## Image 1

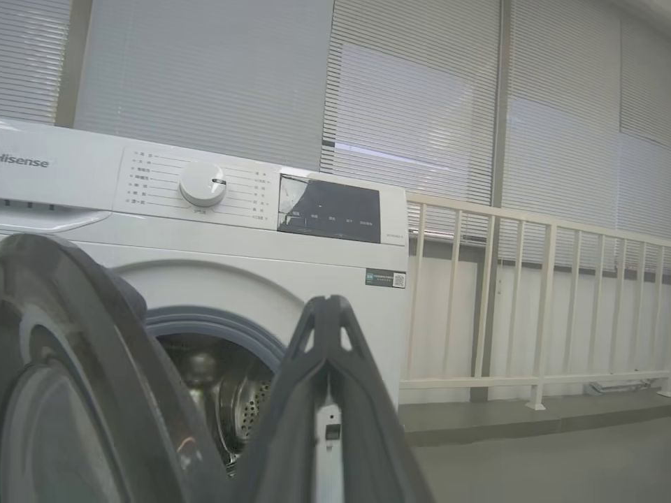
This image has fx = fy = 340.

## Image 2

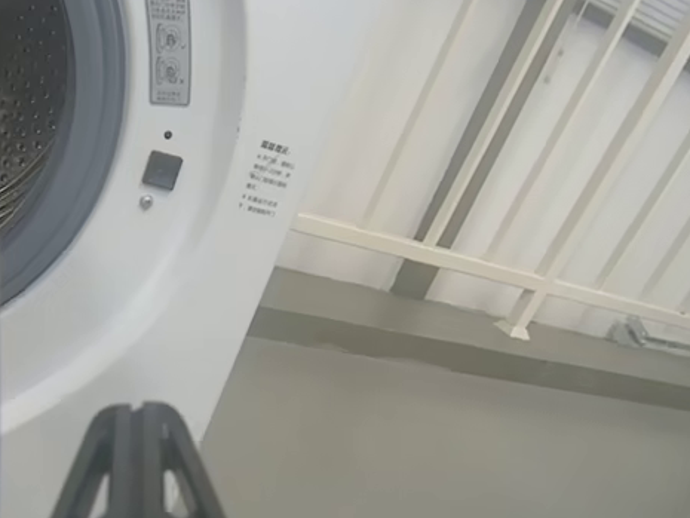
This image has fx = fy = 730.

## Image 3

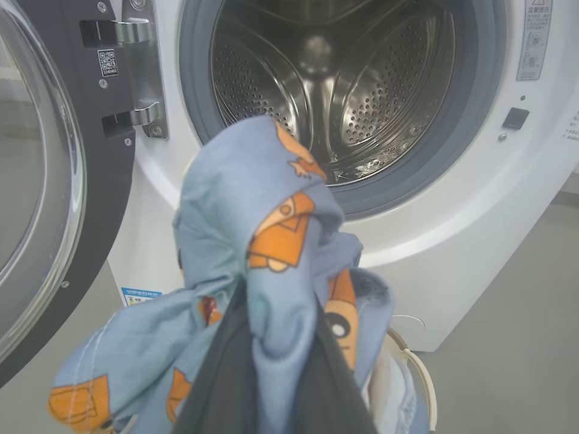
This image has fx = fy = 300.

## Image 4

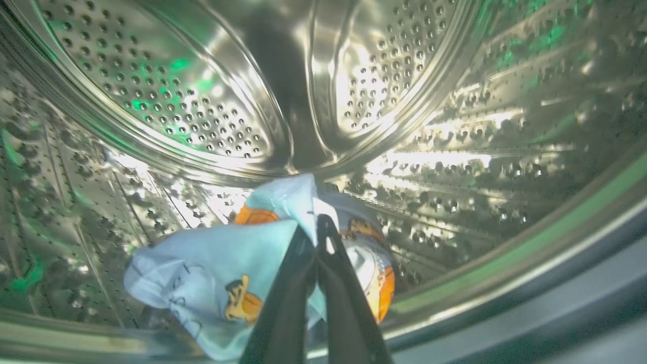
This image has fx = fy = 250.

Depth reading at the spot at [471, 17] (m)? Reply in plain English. The camera sees the spot at [471, 17] at a depth of 0.24 meters.
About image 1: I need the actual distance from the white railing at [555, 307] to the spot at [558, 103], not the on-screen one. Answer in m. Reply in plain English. The actual distance between the white railing at [555, 307] and the spot at [558, 103] is close to 0.96 meters.
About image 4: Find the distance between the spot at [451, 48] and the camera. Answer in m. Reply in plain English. The spot at [451, 48] sits 0.27 meters from the camera.
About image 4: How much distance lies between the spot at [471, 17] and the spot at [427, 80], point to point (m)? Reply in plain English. The direct distance between the spot at [471, 17] and the spot at [427, 80] works out to 0.07 meters.
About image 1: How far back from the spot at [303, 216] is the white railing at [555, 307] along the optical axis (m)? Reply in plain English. The extra depth of the white railing at [555, 307] over the spot at [303, 216] is 1.05 meters.
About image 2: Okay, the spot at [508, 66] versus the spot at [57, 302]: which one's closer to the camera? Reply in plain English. Looking at the spot at [508, 66] and the spot at [57, 302], the camera sits closer to the spot at [57, 302].
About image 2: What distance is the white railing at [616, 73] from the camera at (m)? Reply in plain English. Judging by eye, the white railing at [616, 73] is 1.55 meters from the camera.
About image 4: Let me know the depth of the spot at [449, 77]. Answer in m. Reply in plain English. The range from the camera to the spot at [449, 77] is 0.27 meters.
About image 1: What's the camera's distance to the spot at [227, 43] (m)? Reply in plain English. Relative to the camera, the spot at [227, 43] sits at a depth of 1.23 meters.
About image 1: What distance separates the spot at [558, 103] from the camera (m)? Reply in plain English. The spot at [558, 103] is at a depth of 1.60 meters.
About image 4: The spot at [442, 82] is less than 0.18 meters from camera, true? no
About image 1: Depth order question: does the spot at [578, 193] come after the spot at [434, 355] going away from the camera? yes
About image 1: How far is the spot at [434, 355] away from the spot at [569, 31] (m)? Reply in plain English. The segment joining the spot at [434, 355] and the spot at [569, 31] has a length of 1.69 meters.
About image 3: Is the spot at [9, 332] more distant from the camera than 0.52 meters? no
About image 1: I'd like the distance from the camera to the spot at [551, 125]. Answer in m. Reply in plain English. The photo places the spot at [551, 125] at a depth of 1.59 meters.
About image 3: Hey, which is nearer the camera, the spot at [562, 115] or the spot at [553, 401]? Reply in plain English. Depth-wise, of the spot at [562, 115] and the spot at [553, 401], the nearer is the spot at [562, 115].
